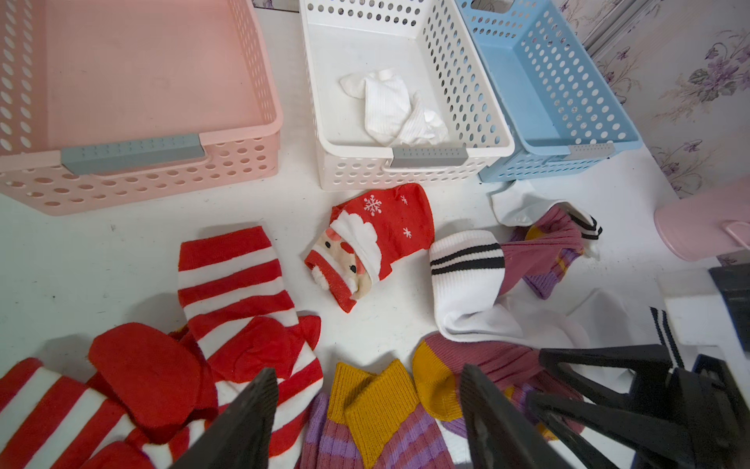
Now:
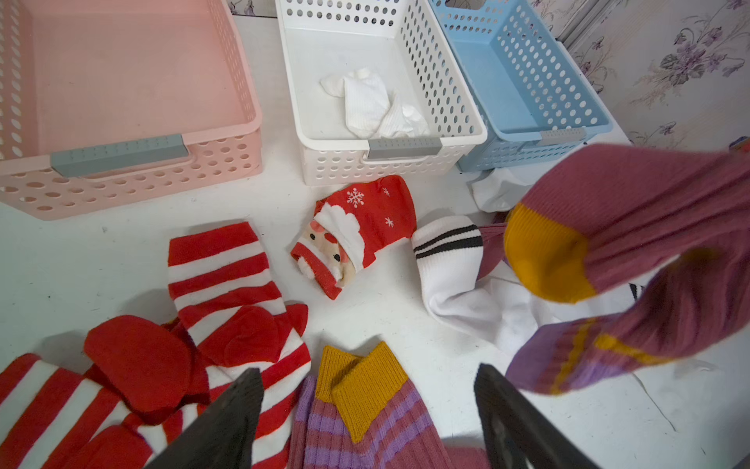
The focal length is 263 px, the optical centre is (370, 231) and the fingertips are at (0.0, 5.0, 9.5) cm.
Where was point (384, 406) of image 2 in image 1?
[397, 429]
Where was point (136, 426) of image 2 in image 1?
[141, 443]
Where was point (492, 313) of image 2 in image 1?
[512, 331]
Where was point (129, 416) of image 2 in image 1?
[133, 432]
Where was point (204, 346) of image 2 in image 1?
[214, 359]
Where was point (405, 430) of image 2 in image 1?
[418, 454]
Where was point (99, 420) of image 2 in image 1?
[102, 434]
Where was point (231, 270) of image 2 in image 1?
[243, 277]
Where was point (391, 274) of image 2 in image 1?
[407, 288]
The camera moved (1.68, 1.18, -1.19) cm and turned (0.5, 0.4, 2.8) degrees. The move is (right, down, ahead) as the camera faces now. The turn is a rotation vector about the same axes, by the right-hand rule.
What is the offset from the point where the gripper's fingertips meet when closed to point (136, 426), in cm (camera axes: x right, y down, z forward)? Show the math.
Match in image 1: (141, 443)
Lens distortion: small
Without the rotation = (141, 443) rotated by (-0.5, -0.4, -2.8) degrees = (147, 459)
Parallax in y = 459 − 426 = 33 px
Pixels from centre = 459 − 231 = 228 px
Depth = (focal length × move down − pixels from centre × move ahead) ÷ parallax = (263 × 1.18 − 228 × (-1.19)) ÷ 33 = (310.34 − (-271.32)) ÷ 33 = 581.66 ÷ 33 = 17.6 cm
Right of the camera ≈ -15.6 cm
Down from the camera ≈ 12.3 cm
Offset = (right, down, depth) − fingertips = (-15.6, 12.3, 17.6) − (0.0, 5.0, 9.5) = (-15.6, 7.3, 8.1) cm
Between the fingers? no
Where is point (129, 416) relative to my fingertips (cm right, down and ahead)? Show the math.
Match in image 1: (133, 432)
Lens distortion: small
Without the rotation = (133, 432) rotated by (-0.5, -0.4, -2.8) degrees = (138, 449)
Parallax in y = 449 − 416 = 33 px
Pixels from centre = 449 − 231 = 218 px
Depth = (focal length × move down − pixels from centre × move ahead) ÷ parallax = (263 × 1.18 − 218 × (-1.19)) ÷ 33 = (310.34 − (-259.42)) ÷ 33 = 569.76 ÷ 33 = 17.3 cm
Right of the camera ≈ -15.9 cm
Down from the camera ≈ 11.5 cm
Offset = (right, down, depth) − fingertips = (-15.9, 11.5, 17.3) − (0.0, 5.0, 9.5) = (-15.9, 6.5, 7.8) cm
Between the fingers? no
